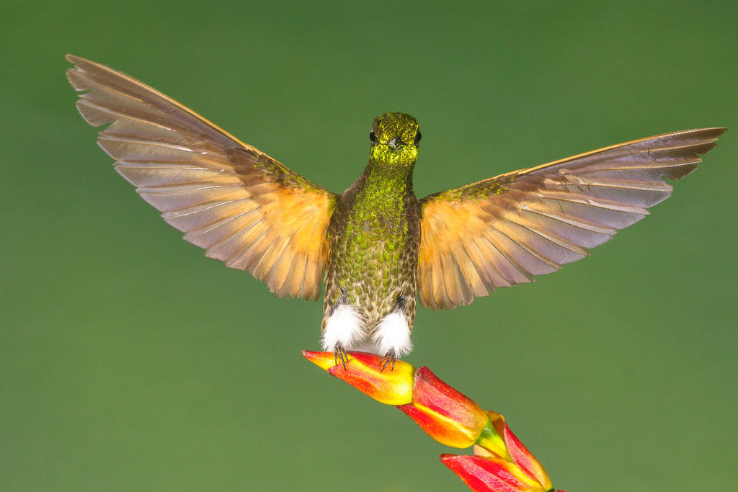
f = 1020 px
[request] In this photo, does the hummingbird @ (372,209) lie less than 400 millimeters from the point the shot was taken from? Format: JSON
[reply] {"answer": true}
[request] If I'm looking through this camera, how far away is the spot at (401,298)? Answer in mm. Format: JSON
[reply] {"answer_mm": 226}
[request] Let me know the depth of the spot at (375,310). Answer in mm. Format: JSON
[reply] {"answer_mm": 224}
[request] Depth to the spot at (386,233), please. Answer in mm. Format: JSON
[reply] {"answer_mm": 215}
[request] Tell me how far into the scene the spot at (399,225) sits, measured from the camera. Answer in mm. Format: JSON
[reply] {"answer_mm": 215}
